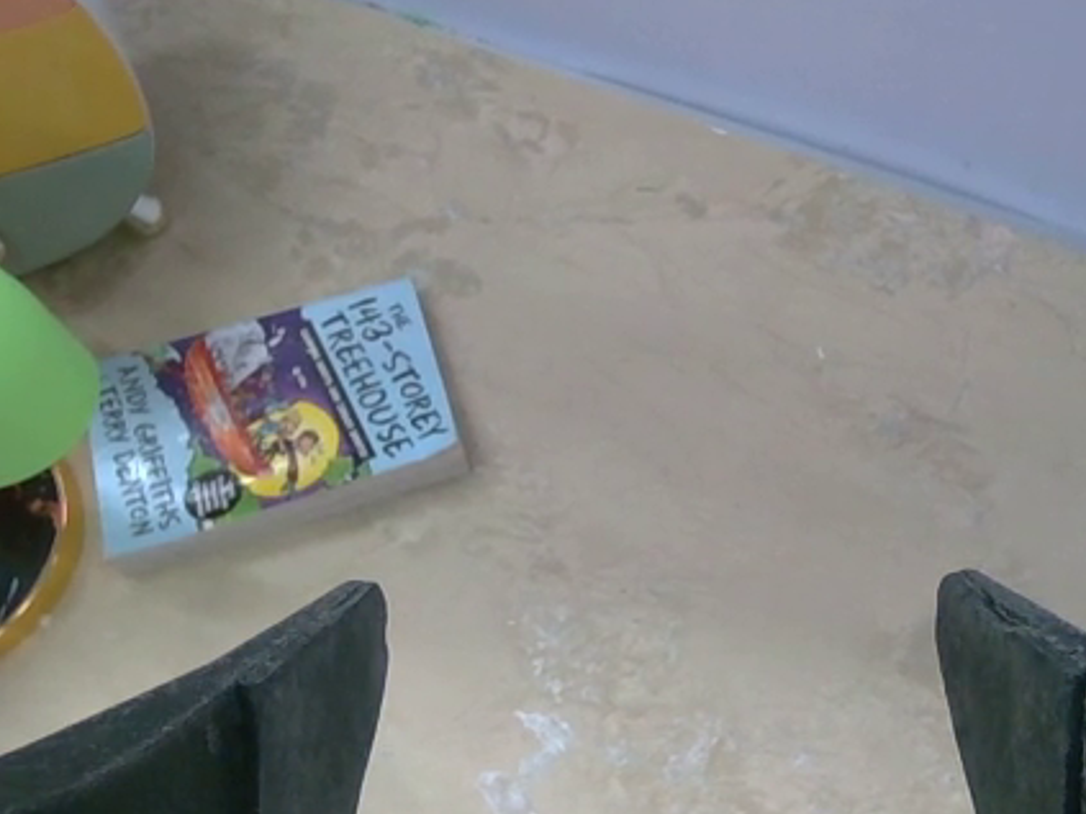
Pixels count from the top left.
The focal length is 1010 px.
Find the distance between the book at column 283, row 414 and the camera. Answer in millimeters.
576 mm.

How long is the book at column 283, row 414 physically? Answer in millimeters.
198 mm.

